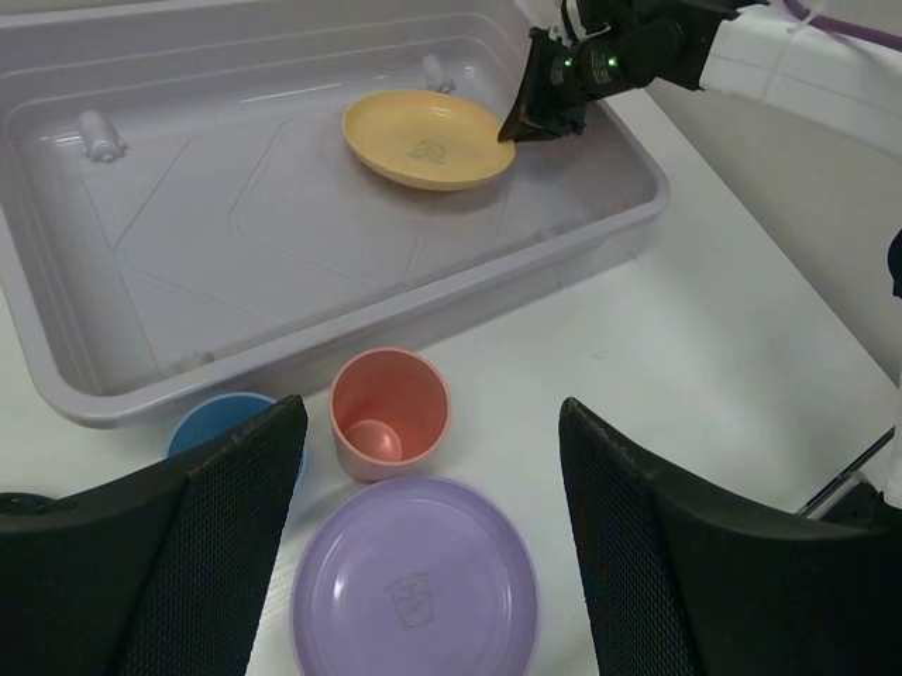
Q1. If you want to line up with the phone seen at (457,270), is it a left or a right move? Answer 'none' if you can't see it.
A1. none

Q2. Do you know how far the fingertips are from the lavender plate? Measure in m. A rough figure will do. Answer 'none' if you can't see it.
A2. about 0.36 m

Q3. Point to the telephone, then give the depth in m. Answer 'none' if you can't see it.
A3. none

